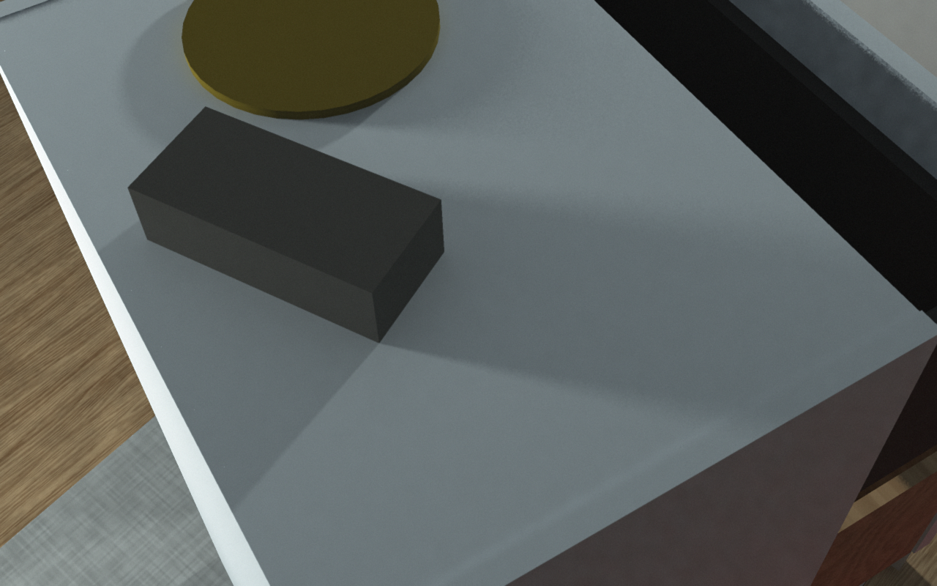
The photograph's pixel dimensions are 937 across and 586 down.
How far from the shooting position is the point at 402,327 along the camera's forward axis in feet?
1.185

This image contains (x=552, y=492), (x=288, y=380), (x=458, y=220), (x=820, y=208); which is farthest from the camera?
(x=820, y=208)

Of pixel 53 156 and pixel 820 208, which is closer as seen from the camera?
pixel 53 156

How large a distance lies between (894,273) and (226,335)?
0.281 m

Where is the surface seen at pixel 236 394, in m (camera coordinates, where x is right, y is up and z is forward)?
(-0.069, -0.030, 0.348)

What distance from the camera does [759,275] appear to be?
371 mm

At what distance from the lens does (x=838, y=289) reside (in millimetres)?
366

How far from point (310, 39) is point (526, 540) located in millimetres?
217

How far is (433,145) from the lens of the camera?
40.9cm

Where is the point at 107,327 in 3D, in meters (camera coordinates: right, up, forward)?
(-0.601, -0.057, 1.931)

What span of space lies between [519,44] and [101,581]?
0.585 m

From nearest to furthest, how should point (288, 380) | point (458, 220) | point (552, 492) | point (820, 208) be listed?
1. point (552, 492)
2. point (288, 380)
3. point (458, 220)
4. point (820, 208)

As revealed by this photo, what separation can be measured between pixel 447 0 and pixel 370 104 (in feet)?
0.213

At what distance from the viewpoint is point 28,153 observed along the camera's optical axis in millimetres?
2181

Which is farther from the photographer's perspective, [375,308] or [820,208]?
[820,208]

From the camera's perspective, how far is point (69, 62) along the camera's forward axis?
439 mm

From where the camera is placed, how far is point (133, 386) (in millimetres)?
1859

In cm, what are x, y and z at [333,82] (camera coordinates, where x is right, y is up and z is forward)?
(-4.9, 7.7, 42.4)

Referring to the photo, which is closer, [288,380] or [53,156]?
[288,380]

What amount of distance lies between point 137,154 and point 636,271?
0.180m

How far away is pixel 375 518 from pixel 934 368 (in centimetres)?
23.2

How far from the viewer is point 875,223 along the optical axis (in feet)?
1.572

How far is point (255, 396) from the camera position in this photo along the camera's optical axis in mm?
347
